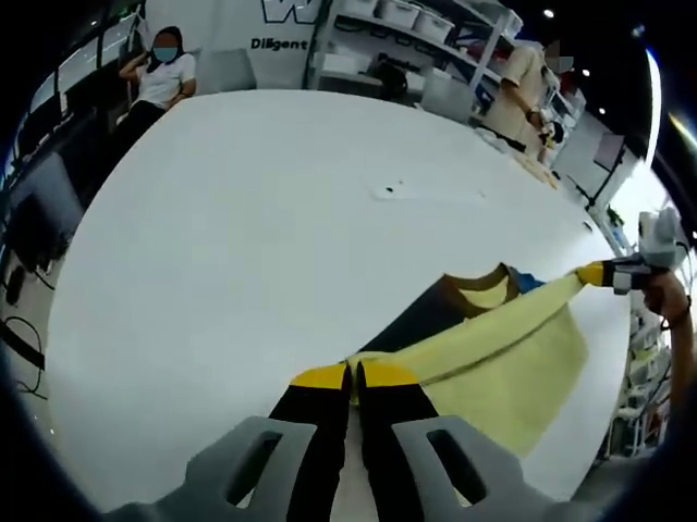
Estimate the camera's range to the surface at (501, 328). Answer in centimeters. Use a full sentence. The surface at (501, 328) has a depth from the camera of 16.3cm.
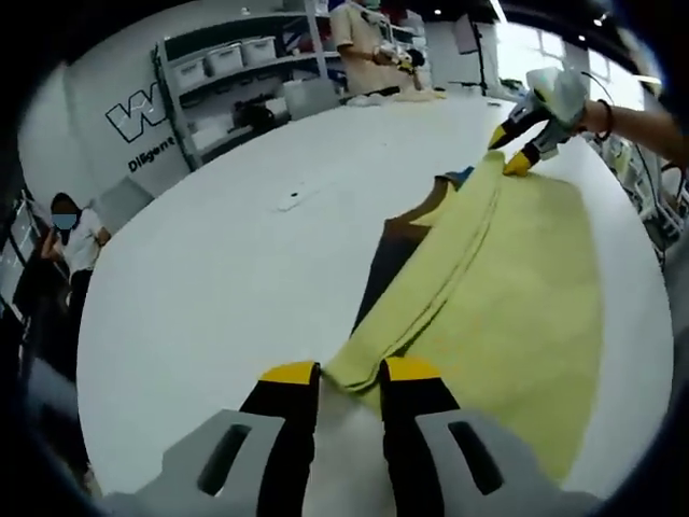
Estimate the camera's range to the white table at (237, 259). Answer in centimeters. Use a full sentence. The white table at (237, 259) has a depth from the camera of 22.4cm.
